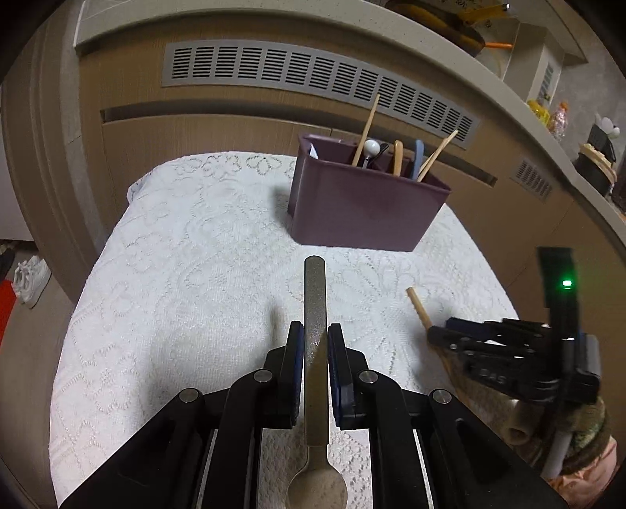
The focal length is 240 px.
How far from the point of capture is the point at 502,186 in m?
0.474

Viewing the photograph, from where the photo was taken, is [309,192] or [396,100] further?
[396,100]

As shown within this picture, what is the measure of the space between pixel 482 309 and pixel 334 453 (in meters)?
0.275

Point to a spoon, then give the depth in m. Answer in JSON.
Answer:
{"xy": [315, 297], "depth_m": 0.130}

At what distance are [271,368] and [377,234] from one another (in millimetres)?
232

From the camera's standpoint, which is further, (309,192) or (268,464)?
(309,192)

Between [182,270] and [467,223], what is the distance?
65.2 cm

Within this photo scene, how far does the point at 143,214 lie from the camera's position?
0.829 feet

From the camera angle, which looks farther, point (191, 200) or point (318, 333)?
point (191, 200)

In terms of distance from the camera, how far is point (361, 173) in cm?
22.1

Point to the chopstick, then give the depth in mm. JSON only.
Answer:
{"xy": [417, 308], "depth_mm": 248}

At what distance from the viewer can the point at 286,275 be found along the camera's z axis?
0.240 metres

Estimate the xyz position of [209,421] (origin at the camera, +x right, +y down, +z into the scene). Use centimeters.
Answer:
(-3.5, 5.5, 6.1)

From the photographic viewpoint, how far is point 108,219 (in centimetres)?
41.4

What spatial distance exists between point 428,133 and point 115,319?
0.539m

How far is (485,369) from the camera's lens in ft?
0.403

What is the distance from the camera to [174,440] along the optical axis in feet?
0.145

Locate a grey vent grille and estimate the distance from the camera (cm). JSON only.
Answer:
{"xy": [313, 73], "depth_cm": 29.9}

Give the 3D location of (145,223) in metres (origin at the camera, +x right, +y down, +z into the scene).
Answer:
(-0.203, -0.039, 0.242)

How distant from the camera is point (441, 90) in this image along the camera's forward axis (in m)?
0.319

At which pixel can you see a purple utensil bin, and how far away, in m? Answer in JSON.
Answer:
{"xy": [363, 207], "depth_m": 0.252}
